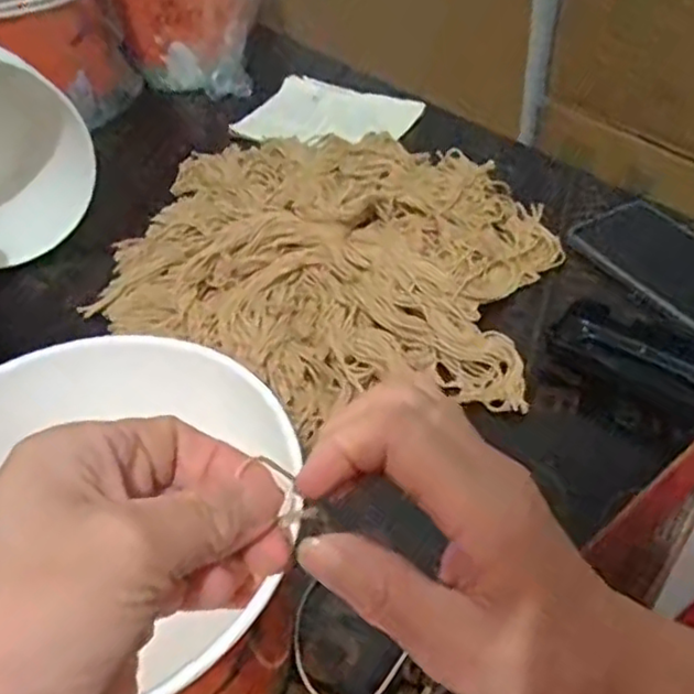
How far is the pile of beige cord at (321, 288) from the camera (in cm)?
52.6
